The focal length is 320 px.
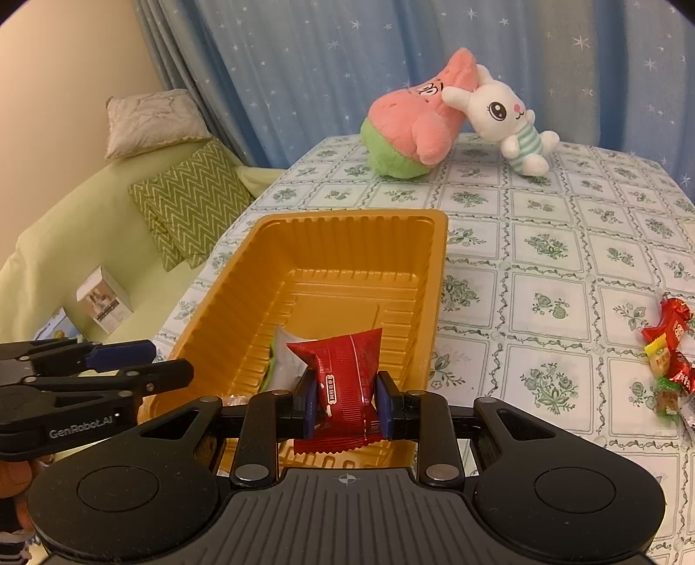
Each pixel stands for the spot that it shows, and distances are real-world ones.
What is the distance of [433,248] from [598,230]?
25.3 centimetres

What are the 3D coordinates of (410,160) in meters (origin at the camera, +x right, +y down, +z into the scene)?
(0.090, -0.200, 0.426)

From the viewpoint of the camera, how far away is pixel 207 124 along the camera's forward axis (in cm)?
113.5

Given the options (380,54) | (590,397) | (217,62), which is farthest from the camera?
(217,62)

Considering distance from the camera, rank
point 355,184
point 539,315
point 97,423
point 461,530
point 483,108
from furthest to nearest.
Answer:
1. point 355,184
2. point 483,108
3. point 539,315
4. point 97,423
5. point 461,530

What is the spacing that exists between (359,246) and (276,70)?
0.944 meters

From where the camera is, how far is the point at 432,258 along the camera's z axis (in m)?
0.262

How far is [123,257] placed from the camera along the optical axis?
1022 mm

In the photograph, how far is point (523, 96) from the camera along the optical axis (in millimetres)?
557

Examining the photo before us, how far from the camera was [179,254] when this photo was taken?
1.111m

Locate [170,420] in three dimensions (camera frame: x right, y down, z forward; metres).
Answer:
(-0.049, 0.033, 0.076)

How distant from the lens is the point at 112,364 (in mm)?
179

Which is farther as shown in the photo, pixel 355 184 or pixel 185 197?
pixel 185 197

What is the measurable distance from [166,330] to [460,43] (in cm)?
80.4

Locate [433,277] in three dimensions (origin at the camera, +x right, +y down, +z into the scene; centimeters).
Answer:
(6.7, -1.8, 24.6)

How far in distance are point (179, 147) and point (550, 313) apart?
4.333 ft

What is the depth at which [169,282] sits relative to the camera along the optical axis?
1052 mm

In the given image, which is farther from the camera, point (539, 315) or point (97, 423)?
point (539, 315)

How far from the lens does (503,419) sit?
7.8 cm

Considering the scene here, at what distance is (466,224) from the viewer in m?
0.375

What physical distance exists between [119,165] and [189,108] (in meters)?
0.371

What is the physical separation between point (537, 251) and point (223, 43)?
126.8 centimetres
